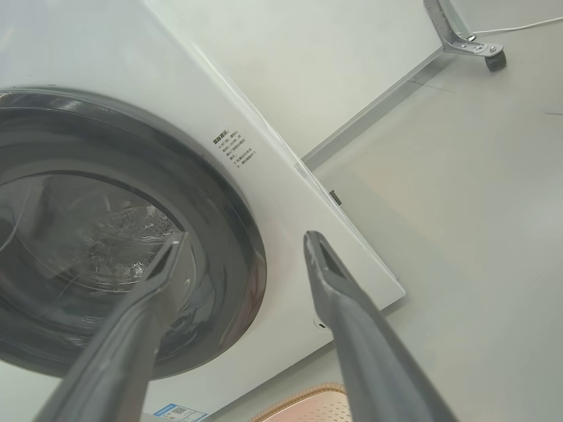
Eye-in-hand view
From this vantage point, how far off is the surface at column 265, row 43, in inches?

34.4

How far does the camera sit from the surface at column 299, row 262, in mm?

472

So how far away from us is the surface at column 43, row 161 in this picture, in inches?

12.3

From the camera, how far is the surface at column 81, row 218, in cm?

40.9

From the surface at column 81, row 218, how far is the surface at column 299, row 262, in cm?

34.5

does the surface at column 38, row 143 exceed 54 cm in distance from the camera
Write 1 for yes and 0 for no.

0

